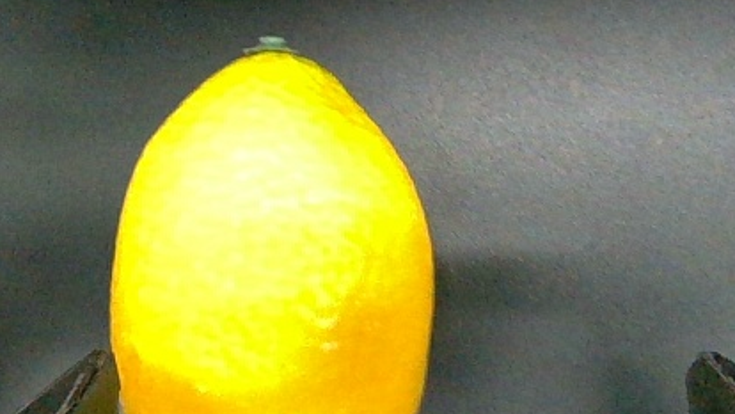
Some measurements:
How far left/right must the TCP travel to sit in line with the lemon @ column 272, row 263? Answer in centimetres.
1.7 cm to the left
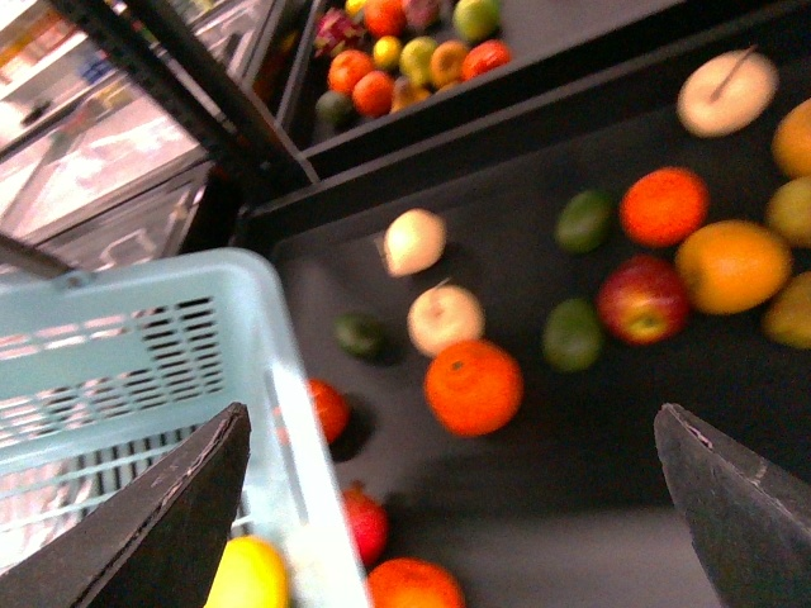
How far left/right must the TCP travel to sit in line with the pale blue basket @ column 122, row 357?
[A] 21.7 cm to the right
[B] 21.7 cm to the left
B
